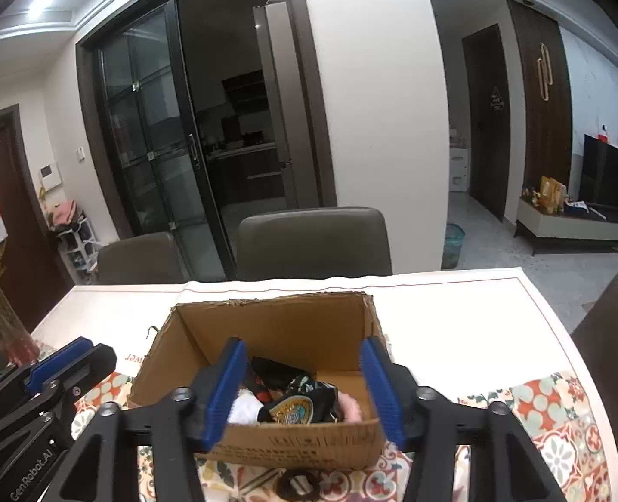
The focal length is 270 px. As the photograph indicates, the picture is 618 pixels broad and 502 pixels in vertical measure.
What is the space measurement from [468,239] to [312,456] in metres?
2.348

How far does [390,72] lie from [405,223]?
78.1 cm

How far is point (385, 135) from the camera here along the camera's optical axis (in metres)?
1.142

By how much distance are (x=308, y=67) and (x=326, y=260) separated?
0.965 m

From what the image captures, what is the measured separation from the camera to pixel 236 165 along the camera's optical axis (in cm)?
324.2

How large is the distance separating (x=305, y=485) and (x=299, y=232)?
0.518 m

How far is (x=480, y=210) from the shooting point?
2.539 meters

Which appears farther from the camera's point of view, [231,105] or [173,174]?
[231,105]

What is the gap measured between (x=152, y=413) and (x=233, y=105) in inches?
146.82

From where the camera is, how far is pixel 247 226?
648 mm

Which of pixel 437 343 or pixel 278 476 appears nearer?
pixel 278 476

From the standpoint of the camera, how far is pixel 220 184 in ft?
11.053

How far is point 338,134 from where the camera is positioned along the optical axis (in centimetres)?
117.4

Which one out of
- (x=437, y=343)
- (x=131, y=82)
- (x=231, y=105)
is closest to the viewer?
(x=437, y=343)

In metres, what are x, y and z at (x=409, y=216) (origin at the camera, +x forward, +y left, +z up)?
(1.329, -0.530, 0.188)

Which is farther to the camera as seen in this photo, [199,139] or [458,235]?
[458,235]

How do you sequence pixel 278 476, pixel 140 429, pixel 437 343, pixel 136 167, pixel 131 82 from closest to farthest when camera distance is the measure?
pixel 140 429
pixel 278 476
pixel 437 343
pixel 131 82
pixel 136 167

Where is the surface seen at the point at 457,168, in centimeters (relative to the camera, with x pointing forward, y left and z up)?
(293.1, -190.4, 109.9)

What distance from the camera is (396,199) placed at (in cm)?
129.4

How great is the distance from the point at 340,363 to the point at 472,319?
0.845ft

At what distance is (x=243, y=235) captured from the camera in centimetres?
65.1

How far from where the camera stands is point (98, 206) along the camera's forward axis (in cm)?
149.2

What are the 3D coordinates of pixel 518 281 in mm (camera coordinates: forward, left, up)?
(452, -465, -56)
